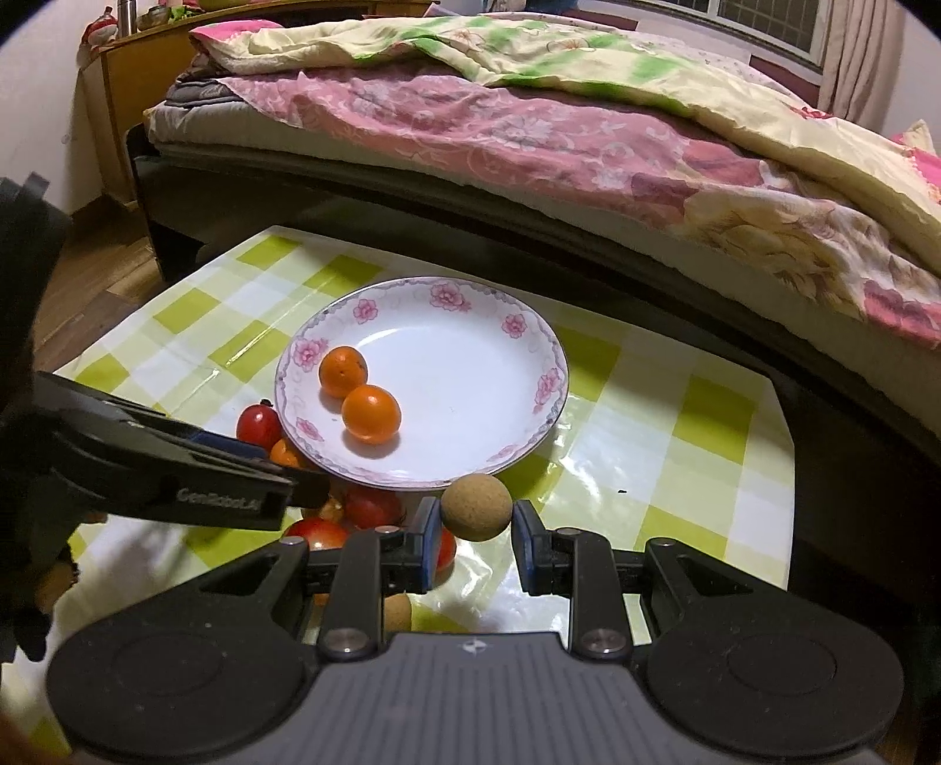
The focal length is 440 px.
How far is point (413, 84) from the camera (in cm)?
30.8
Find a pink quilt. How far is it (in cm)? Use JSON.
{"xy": [648, 166], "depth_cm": 24.5}
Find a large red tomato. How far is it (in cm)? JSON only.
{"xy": [324, 535], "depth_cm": 19.2}
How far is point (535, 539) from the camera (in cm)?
10.8
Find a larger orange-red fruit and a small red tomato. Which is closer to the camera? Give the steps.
Larger orange-red fruit: pixel (370, 412), depth ≈ 24.7 cm
Small red tomato: pixel (367, 508), depth ≈ 22.0 cm
Depths: 22.0 < 24.7
Closer: small red tomato
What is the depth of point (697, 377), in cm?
29.7
